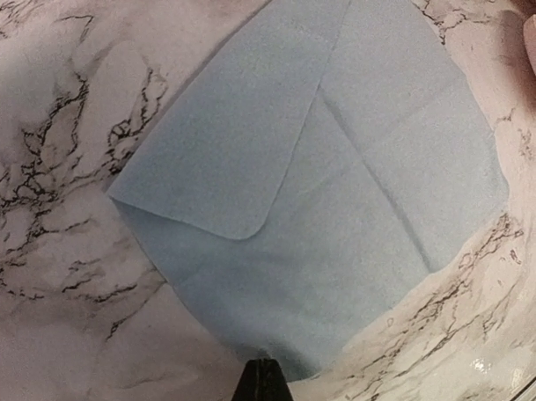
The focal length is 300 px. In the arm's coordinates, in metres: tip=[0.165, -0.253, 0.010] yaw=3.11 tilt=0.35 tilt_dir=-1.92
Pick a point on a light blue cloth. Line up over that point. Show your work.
Light blue cloth: at (319, 171)
Where the gripper would land: (261, 366)
Gap right in the image ≈ 0.020 m
Gap up in the image ≈ 0.067 m
Image right, in the arm's axes = (cos(yaw), sin(yaw)) = (cos(3.11), sin(3.11)) = (-1.000, 0.032)
Image up, in the arm's axes = (-sin(yaw), cos(yaw)) = (-0.032, -1.000)
Move = gap right × image right + gap up × image up = 0.020 × (-1.000, 0.032) + 0.067 × (-0.032, -1.000) = (-0.022, -0.066) m
Goal = tip + move = (0.165, -0.253) + (-0.022, -0.066) = (0.143, -0.319) m
Distance to move = √((-0.022)² + (-0.066)²) = 0.070 m
Lined up already (within 0.02 m)? 0.070 ≥ 0.02, so no
